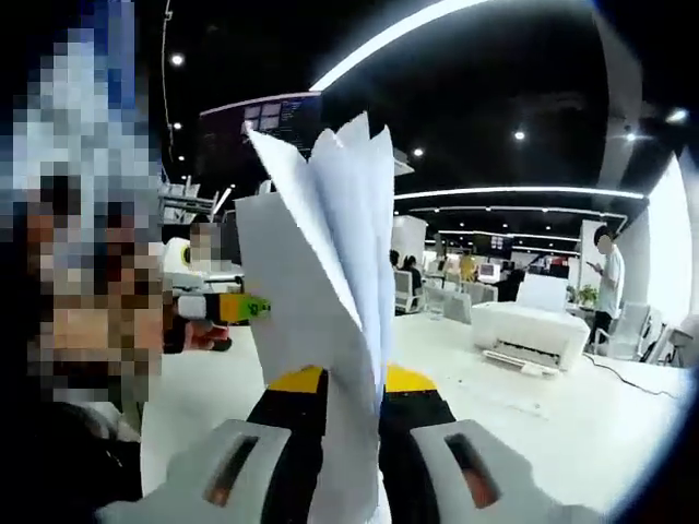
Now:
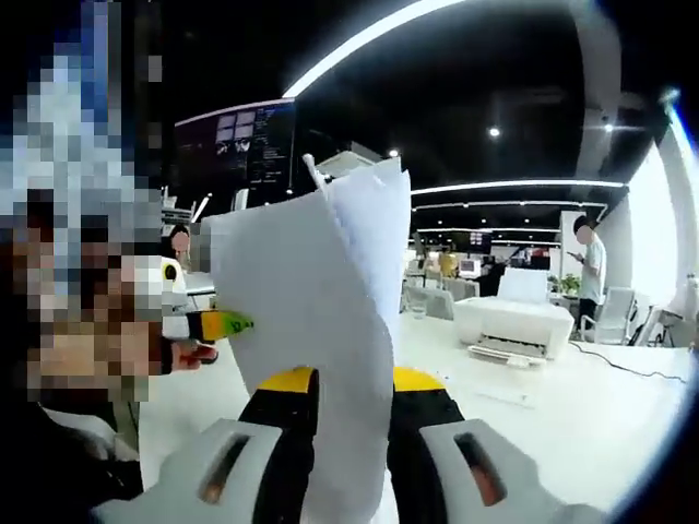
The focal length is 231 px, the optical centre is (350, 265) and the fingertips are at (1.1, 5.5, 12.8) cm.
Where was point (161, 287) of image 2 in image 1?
[175, 269]
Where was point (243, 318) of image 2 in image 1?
[260, 300]
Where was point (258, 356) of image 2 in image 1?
[275, 343]
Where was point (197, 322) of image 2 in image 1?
[214, 303]
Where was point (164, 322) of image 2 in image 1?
[180, 301]
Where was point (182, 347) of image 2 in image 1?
[196, 328]
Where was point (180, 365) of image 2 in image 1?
[192, 345]
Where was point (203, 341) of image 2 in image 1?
[219, 322]
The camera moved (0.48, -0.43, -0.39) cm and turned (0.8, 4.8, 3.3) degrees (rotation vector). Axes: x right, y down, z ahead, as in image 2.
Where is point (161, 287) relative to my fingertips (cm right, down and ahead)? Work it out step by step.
In image 1: (175, 269)
Lens distortion: too large to triangulate
Depth by eye ≈ 19.7 cm
Right of the camera ≈ -21.7 cm
Down from the camera ≈ 2.5 cm
Offset = (right, down, depth) - fingertips = (-21.7, 2.5, 19.7) - (1.1, 5.5, 12.8) = (-22.8, -3.0, 6.9) cm
Would closing now pinch that exact spot? no
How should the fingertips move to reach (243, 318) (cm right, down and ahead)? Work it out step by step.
In image 1: (260, 300)
Lens distortion: small
Corrected for the turn = (260, 300) rotated by (-0.8, -4.8, -3.3) degrees = (239, 311)
Shift in y = 311 - 318 = -7 px, too small to triangulate
Depth by eye ≈ 19.3 cm
Right of the camera ≈ -9.9 cm
Down from the camera ≈ 4.9 cm
Offset = (right, down, depth) - fingertips = (-9.9, 4.9, 19.3) - (1.1, 5.5, 12.8) = (-11.0, -0.6, 6.5) cm
Would closing now pinch that exact spot? no
